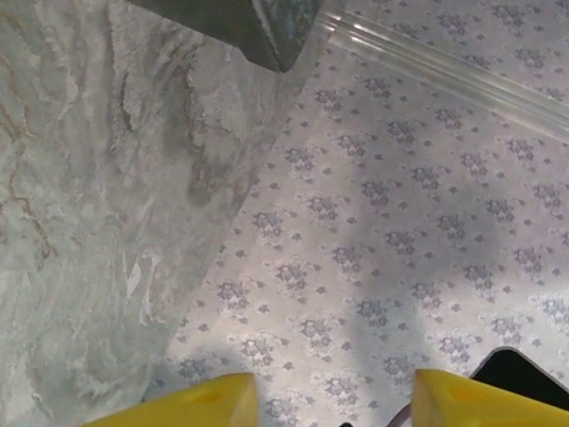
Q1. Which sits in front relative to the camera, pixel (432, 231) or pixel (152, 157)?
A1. pixel (152, 157)

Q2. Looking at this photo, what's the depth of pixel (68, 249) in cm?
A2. 26.7

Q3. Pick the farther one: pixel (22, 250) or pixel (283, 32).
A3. pixel (22, 250)

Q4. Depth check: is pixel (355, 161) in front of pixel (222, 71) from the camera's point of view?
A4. Nope.

